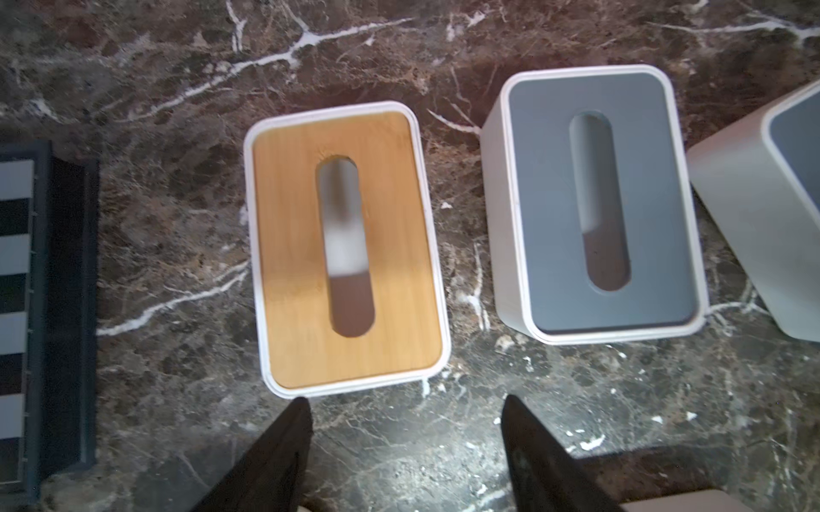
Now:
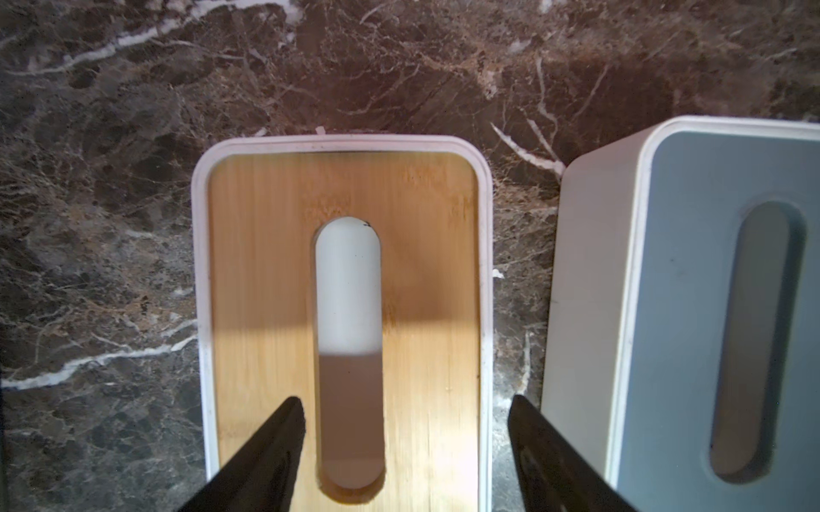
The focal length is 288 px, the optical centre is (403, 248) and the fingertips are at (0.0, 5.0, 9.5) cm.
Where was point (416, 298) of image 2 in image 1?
[381, 196]
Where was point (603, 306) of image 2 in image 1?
[505, 195]
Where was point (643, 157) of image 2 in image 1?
[505, 99]
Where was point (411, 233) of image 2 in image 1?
[375, 159]
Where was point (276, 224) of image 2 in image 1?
[294, 168]
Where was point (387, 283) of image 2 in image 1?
[363, 191]
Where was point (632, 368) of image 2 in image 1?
[523, 219]
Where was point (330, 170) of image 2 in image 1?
[323, 130]
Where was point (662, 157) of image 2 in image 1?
[515, 96]
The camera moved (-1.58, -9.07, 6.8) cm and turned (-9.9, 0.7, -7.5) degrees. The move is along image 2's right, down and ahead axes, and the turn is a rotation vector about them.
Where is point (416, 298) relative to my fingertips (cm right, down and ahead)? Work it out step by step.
Same point in image 1: (381, 196)
Lens distortion: small
With the camera's turn undone = (381, 196) rotated by (9.9, -0.7, 7.5) degrees = (387, 140)
Shift in y = 140 - 298 = -158 px
Pixels from centre = 140 - 248 = -108 px
Depth = (focal length × move down - pixels from centre × move ahead) / shift = (288 × (-9.07) - (-108) × 6.8) / (-158) = (-2612.16 - (-734.4)) / (-158) = -1877.76 / (-158) = 11.9 cm
Right of the camera ≈ 0.6 cm
Down from the camera ≈ 1.9 cm
From the fingertips = (right, down, depth) - fingertips = (0.6, 1.9, 11.9) - (0.0, 5.0, 9.5) = (0.6, -3.1, 2.4) cm
Between the fingers? no
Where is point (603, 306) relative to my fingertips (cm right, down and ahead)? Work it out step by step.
Same point in image 1: (505, 195)
Lens distortion: small
With the camera's turn undone = (505, 195) rotated by (9.9, -0.7, 7.5) degrees = (515, 156)
Shift in y = 156 - 306 = -150 px
Pixels from centre = 156 - 248 = -92 px
Depth = (focal length × move down - pixels from centre × move ahead) / shift = (288 × (-9.07) - (-92) × 6.8) / (-150) = (-2612.16 - (-625.6)) / (-150) = -1986.56 / (-150) = 13.2 cm
Right of the camera ≈ 9.2 cm
Down from the camera ≈ 2.5 cm
From the fingertips = (right, down, depth) - fingertips = (9.2, 2.5, 13.2) - (0.0, 5.0, 9.5) = (9.2, -2.5, 3.7) cm
Between the fingers? no
